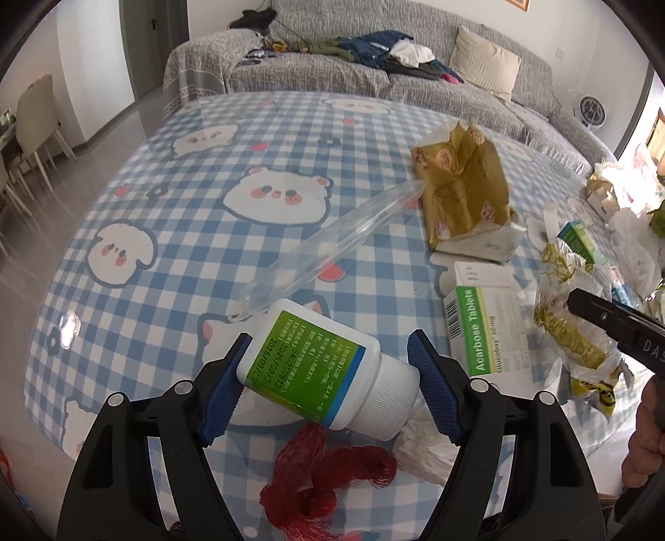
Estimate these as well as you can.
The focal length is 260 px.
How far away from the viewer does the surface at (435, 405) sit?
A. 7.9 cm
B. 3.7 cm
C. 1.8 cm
A. 7.9 cm
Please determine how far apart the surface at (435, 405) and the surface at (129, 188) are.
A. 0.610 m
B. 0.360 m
B. 0.360 m
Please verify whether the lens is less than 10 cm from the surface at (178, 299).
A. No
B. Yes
A. No
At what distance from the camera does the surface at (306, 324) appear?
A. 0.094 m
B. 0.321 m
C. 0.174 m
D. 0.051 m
A. 0.094 m
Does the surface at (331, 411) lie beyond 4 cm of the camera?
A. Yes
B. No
A. Yes
